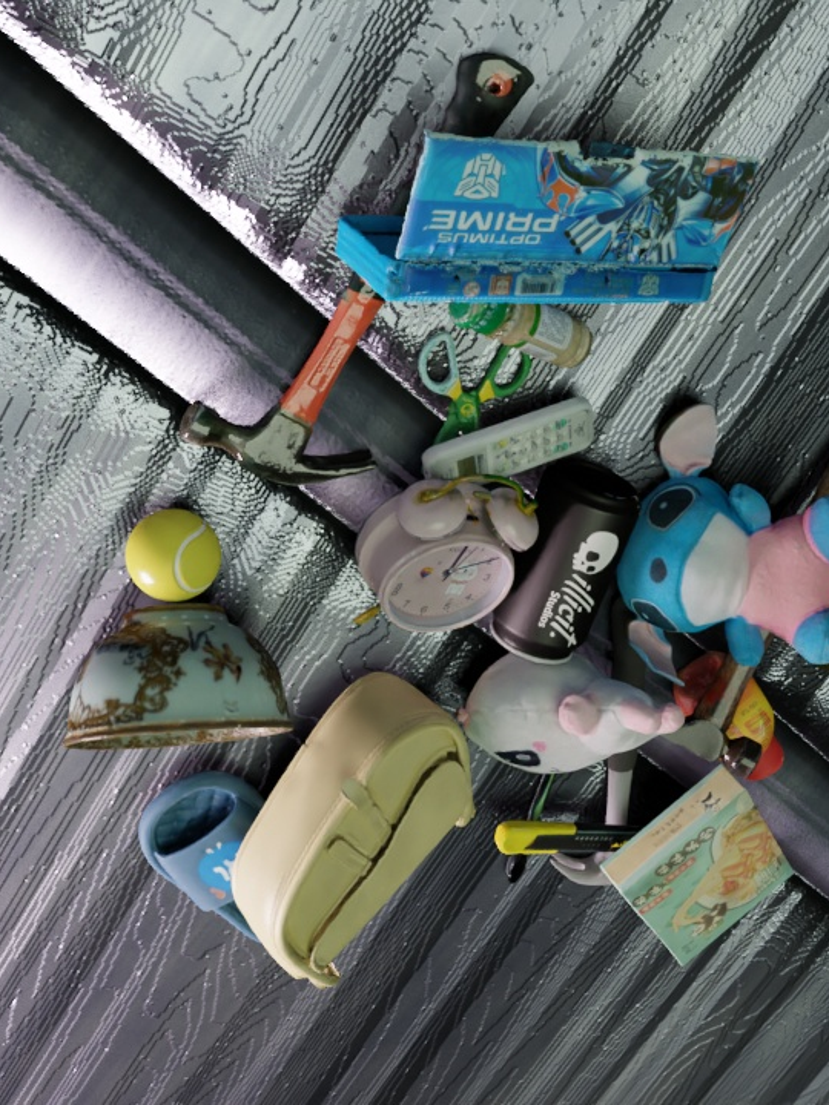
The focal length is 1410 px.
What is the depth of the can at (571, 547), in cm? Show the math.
Endpoints: (600, 464), (527, 658)
True size: about 16.1 cm
Size in pixels = sqrt((600 - 527)^2 + (658 - 464)^2) = 207 px
Depth = focal length * true size / size in pixels = 1410 * 16.1 / 207 = 109.7 cm
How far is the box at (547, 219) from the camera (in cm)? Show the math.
Endpoints: (342, 217), (739, 222)
True size: about 25.6 cm
Size in pixels = sqrt((739 - 342)^2 + (222 - 217)^2) = 397 px
Depth = focal length * true size / size in pixels = 1410 * 25.6 / 397 = 90.9 cm
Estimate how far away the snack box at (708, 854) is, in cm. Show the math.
Endpoints: (637, 915), (760, 813)
True size: about 14.7 cm
Size in pixels = sqrt((760 - 637)^2 + (915 - 813)^2) = 160 px
Depth = focal length * true size / size in pixels = 1410 * 14.7 / 160 = 129.5 cm
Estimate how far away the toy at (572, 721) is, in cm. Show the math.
Endpoints: (459, 712), (684, 719)
True size: about 18.1 cm
Size in pixels = sqrt((684 - 459)^2 + (719 - 712)^2) = 225 px
Depth = focal length * true size / size in pixels = 1410 * 18.1 / 225 = 113.4 cm
